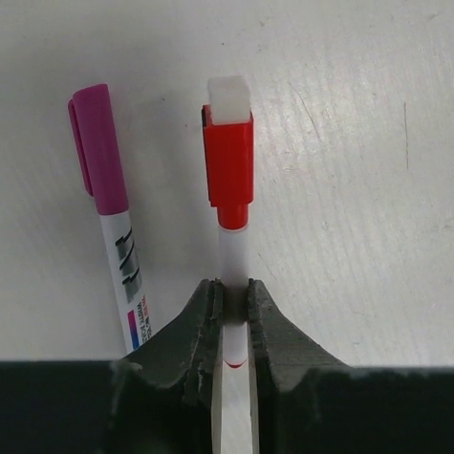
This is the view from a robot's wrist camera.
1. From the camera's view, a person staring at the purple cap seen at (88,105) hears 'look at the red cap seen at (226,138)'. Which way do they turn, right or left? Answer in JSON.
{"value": "right"}
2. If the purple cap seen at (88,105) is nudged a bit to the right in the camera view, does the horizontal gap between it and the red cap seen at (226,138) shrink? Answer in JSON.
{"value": "yes"}
